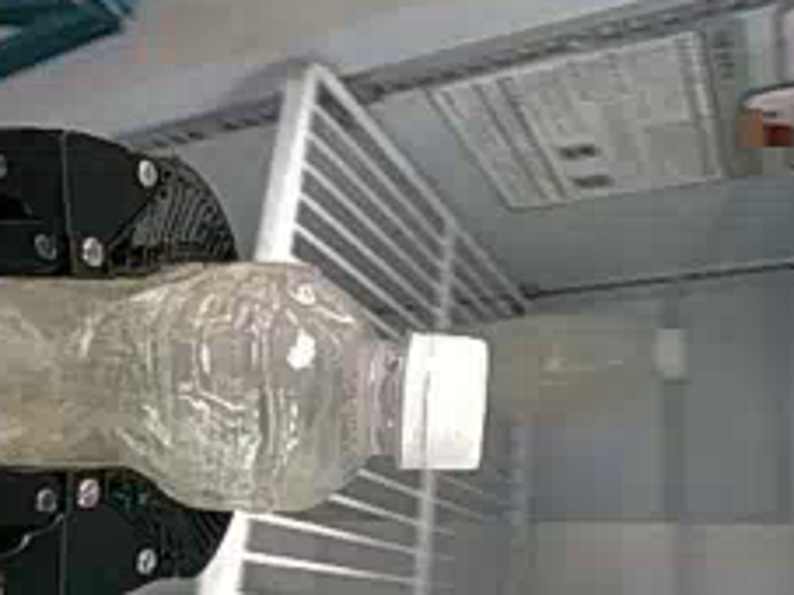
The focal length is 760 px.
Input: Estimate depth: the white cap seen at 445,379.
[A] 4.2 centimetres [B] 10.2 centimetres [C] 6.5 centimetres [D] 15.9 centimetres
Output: [D]
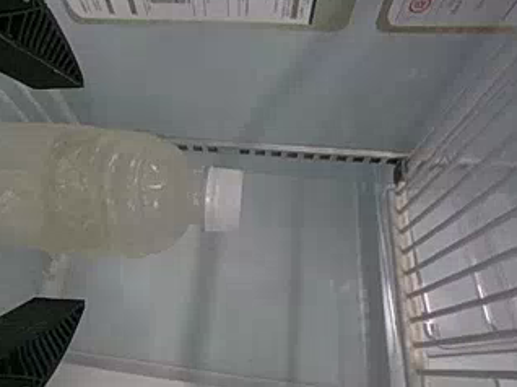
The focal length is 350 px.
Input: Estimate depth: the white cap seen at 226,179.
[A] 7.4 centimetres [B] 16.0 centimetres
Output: [B]
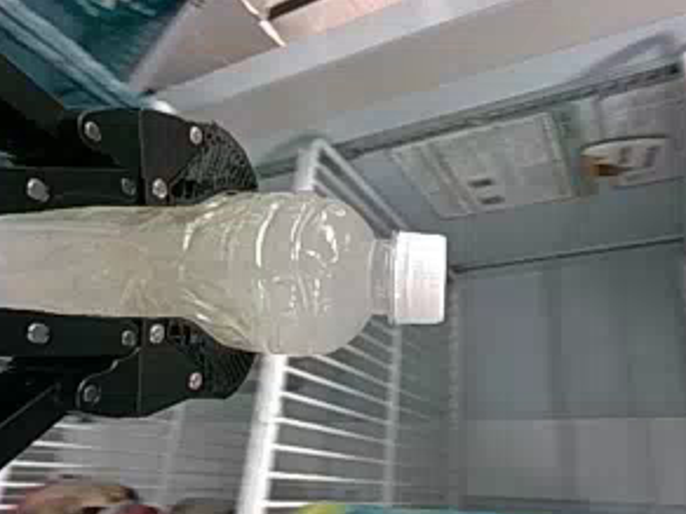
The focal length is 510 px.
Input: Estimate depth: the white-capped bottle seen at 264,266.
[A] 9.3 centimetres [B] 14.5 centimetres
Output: [B]
